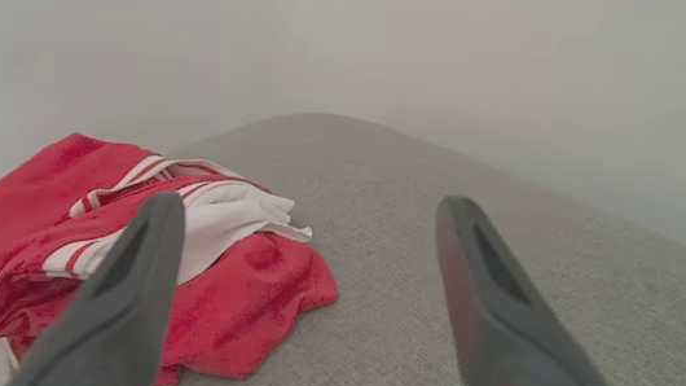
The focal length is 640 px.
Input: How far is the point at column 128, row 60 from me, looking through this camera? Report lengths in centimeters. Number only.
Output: 91.5
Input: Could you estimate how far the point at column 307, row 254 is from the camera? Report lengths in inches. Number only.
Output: 14.0
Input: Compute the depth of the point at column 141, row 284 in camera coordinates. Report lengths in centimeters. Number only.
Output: 8.7
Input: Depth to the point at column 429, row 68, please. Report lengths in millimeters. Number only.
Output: 658
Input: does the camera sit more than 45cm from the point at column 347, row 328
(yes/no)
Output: no
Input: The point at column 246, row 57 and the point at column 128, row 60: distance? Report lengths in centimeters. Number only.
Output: 17.7
